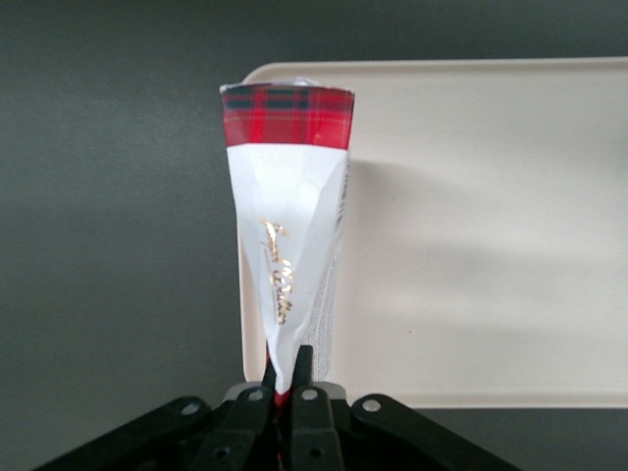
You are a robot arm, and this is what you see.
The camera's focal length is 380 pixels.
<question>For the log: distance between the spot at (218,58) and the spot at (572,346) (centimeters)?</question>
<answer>35.3</answer>
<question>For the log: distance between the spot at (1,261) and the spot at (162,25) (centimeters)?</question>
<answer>22.9</answer>
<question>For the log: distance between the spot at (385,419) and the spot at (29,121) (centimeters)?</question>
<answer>33.6</answer>
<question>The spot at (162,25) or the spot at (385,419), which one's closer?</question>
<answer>spot at (385,419)</answer>
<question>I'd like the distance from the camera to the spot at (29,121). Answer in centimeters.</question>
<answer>29.1</answer>
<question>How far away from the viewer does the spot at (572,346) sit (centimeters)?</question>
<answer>30.0</answer>
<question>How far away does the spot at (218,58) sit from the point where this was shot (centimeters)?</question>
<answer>27.9</answer>
